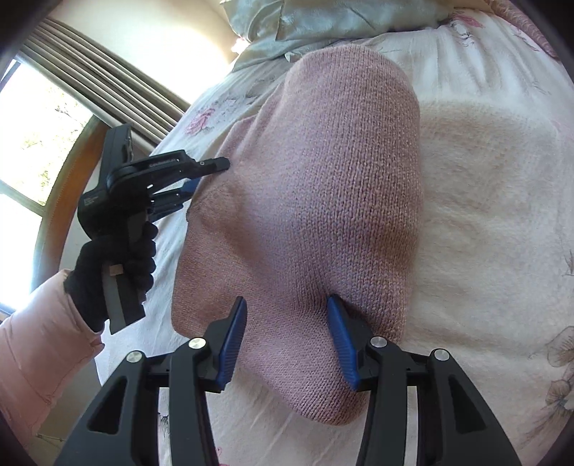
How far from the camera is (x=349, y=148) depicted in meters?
0.102

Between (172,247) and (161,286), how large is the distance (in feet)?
0.208

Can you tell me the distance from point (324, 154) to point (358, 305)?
0.080m

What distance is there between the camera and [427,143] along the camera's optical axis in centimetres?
14.5

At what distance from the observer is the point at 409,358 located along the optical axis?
0.218 feet

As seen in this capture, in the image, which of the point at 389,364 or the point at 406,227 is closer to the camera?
the point at 389,364

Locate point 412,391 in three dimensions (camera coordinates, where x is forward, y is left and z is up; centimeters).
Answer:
(9.9, -7.8, -9.3)

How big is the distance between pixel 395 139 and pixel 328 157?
38 millimetres

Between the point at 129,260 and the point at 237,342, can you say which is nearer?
the point at 237,342

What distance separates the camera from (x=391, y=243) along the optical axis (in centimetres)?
9.6

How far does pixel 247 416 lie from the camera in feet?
0.501

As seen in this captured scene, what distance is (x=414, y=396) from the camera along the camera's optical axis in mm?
97

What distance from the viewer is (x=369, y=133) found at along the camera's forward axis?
9.8 centimetres

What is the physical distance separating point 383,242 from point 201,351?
0.090 m

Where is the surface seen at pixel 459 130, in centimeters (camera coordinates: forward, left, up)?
(13.1, -15.1, 10.0)

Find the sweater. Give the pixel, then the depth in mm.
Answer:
[323,179], 109 mm

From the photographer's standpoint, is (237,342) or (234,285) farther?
(234,285)

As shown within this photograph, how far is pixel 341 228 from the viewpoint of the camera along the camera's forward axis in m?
0.103
